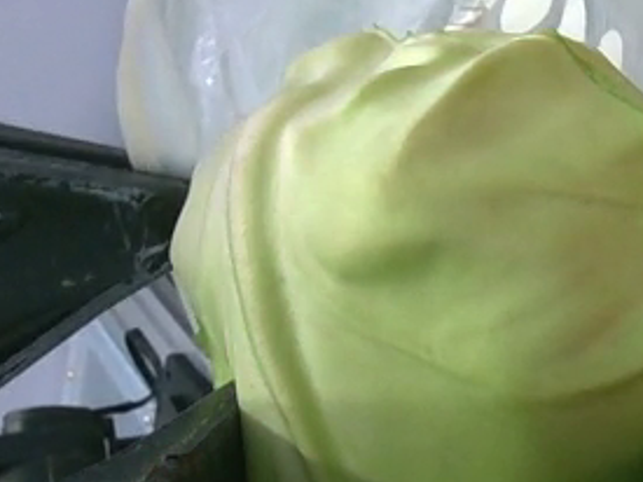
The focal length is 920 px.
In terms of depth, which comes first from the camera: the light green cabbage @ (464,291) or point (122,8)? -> the light green cabbage @ (464,291)
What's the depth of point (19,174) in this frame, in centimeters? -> around 17.8 cm
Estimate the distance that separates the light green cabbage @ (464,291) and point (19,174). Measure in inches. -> around 3.8 in
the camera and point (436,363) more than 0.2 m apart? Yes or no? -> no
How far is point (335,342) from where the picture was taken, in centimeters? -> around 11.9 cm
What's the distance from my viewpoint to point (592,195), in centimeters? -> around 11.5 cm
